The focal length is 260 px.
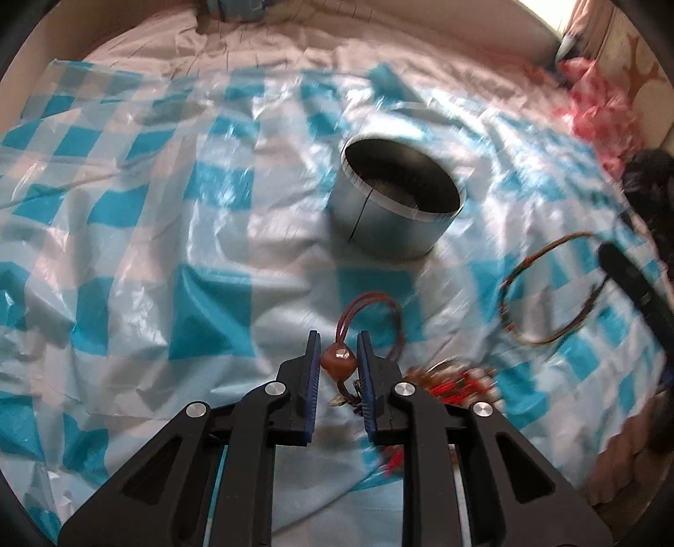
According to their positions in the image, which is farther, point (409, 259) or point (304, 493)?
point (409, 259)

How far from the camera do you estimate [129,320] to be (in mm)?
117

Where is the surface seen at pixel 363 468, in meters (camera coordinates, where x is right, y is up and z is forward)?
(0.016, -0.111, 0.117)

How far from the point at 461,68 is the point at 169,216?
75.4 cm

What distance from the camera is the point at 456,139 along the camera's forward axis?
0.982ft

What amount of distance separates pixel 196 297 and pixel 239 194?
0.311 ft

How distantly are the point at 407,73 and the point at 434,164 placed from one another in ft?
1.211

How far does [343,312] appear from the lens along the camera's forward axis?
0.534 ft

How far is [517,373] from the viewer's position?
159 mm

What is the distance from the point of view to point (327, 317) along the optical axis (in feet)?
0.524

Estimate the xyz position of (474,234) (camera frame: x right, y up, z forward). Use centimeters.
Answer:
(13.2, 3.7, 21.8)

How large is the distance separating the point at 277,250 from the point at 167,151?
18.2cm

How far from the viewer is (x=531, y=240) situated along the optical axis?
197 millimetres

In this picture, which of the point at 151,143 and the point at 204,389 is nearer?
the point at 204,389

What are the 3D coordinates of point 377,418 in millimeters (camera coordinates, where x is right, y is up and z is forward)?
(13, -43, 69)

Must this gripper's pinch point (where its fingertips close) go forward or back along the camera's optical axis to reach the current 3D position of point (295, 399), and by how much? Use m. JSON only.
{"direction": "back", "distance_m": 0.053}

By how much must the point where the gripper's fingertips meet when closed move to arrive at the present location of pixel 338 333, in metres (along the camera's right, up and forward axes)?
(0.002, 0.003, 0.004)

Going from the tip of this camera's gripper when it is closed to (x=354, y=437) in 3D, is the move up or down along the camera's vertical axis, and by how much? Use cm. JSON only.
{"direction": "down", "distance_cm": 5.9}

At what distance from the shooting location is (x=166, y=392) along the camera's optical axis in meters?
0.111

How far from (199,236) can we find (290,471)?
151 mm

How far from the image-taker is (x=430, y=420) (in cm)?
6.3

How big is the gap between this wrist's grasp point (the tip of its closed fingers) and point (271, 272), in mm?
61

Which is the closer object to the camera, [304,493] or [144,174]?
[304,493]

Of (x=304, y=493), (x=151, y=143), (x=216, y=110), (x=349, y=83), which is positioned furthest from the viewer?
(x=349, y=83)

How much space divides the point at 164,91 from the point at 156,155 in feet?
0.643

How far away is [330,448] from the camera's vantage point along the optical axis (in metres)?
0.122

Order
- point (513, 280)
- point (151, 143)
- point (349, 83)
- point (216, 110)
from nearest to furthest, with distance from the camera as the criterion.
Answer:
point (513, 280) → point (151, 143) → point (216, 110) → point (349, 83)
